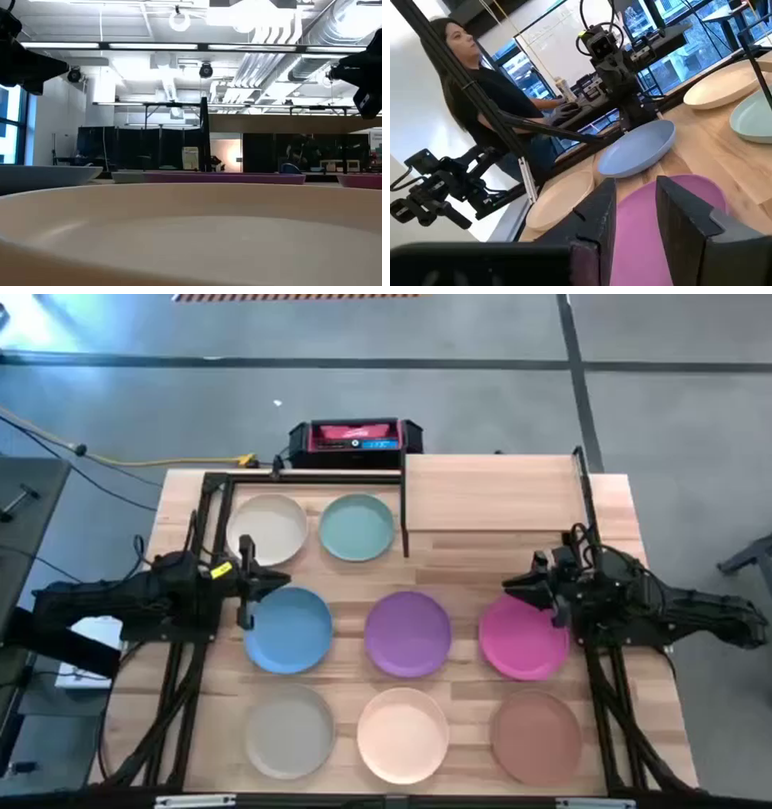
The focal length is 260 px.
Say the depth of the spot at x=677, y=245. Give it in cm.
=> Relative to the camera, the spot at x=677, y=245 sits at a depth of 7.6 cm.
How far from the camera would you say the spot at x=604, y=112 is, in cm?
=> Along the camera's viewing axis, the spot at x=604, y=112 is 109.7 cm out.
What is the depth value of the spot at x=604, y=124, in cm?
=> The camera's distance to the spot at x=604, y=124 comes out to 102.7 cm.
Let me know whether the spot at x=475, y=101 is farther from the camera than 60 cm. (Y/N)
=> Y
In this picture, how far from the camera is the spot at x=405, y=49, in cm?
=> From where the picture was taken, the spot at x=405, y=49 is about 296.4 cm away.
